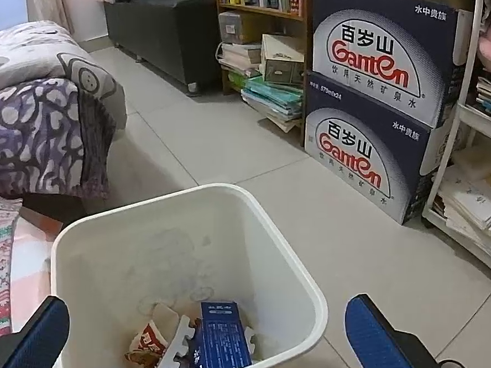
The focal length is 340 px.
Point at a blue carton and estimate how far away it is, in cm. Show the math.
Position in the image: (219, 342)
Endpoints: (193, 342), (246, 341)
Size in pixels = sqrt((246 - 193)^2 + (342 - 341)^2) = 53 px
Actual size: about 6.9 cm
Distance from the camera = focal length * actual size / size in pixels = 340 * 6.9 / 53 = 44.3 cm
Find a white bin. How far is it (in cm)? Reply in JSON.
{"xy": [204, 242], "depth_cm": 42.2}
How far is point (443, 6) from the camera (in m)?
0.395
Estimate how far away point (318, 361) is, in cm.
47.4
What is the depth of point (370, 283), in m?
0.576
